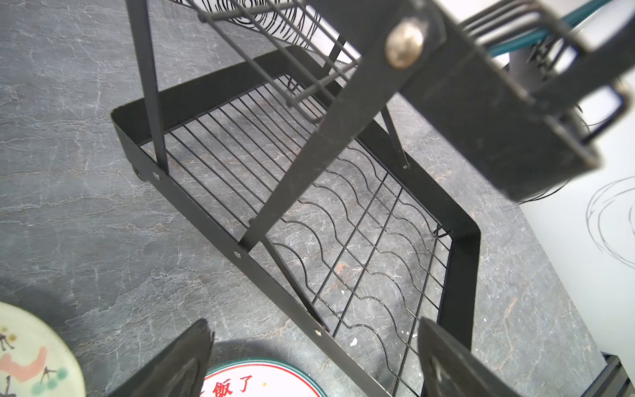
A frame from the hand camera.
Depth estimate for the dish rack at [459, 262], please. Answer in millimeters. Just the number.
344
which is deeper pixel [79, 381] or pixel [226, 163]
pixel [226, 163]
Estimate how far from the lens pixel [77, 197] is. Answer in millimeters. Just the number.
209
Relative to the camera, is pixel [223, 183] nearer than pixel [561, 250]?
yes
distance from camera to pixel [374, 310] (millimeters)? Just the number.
291
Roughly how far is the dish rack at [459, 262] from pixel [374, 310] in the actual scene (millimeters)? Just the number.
162
